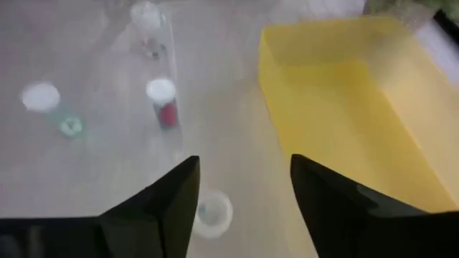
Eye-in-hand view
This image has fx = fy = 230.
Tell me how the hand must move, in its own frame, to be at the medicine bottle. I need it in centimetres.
left: 2.6; down: 10.0; forward: 8.7
